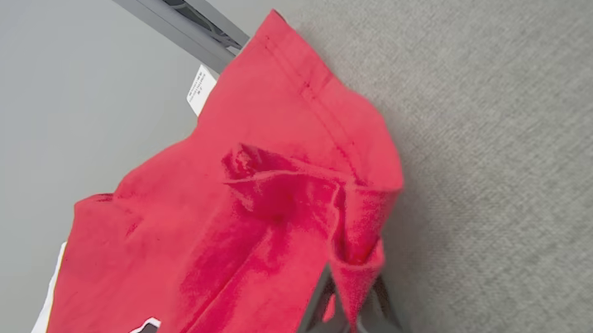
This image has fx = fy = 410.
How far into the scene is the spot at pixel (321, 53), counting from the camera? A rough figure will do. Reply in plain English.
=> Its depth is about 21 cm.
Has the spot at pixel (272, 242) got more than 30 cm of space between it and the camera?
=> no
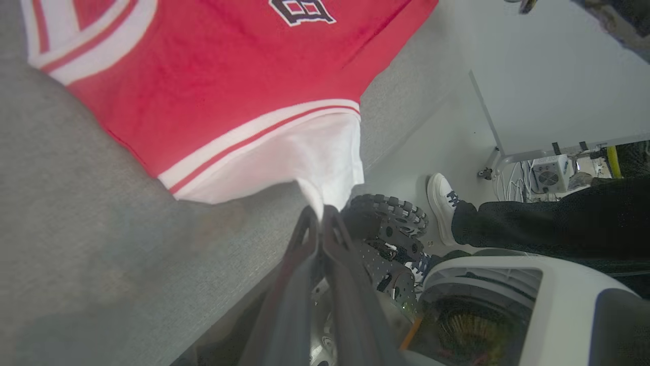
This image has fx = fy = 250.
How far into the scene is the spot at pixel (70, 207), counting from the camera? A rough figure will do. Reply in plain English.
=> Its depth is about 12 cm.
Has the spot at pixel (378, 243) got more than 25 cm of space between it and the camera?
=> yes
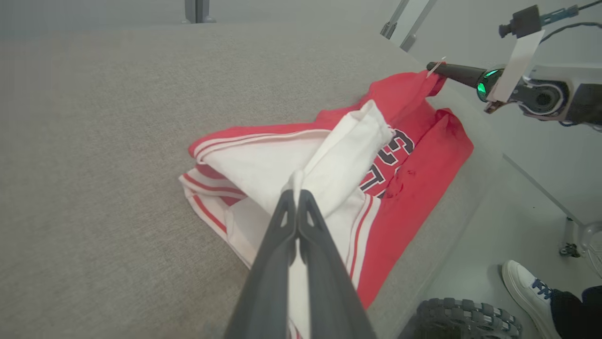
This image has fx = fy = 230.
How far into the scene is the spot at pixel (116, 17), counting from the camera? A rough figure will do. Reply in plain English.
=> Its depth is about 46 cm.
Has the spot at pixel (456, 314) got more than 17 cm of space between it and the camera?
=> yes
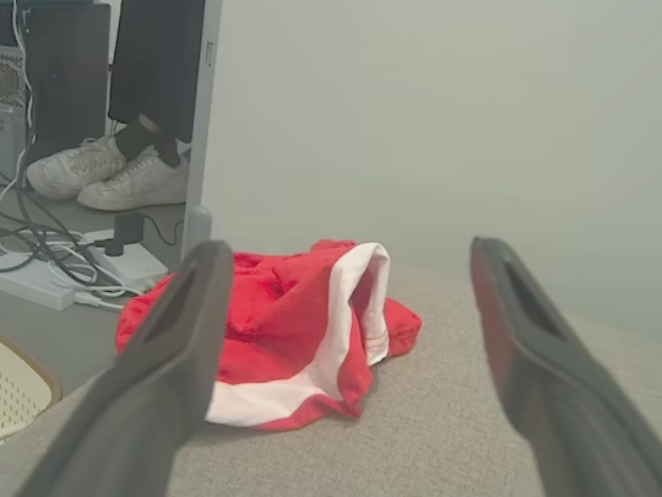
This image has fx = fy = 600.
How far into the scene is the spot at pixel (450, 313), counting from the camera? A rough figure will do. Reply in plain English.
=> Its depth is about 49 cm.
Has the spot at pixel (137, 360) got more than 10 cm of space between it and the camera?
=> no
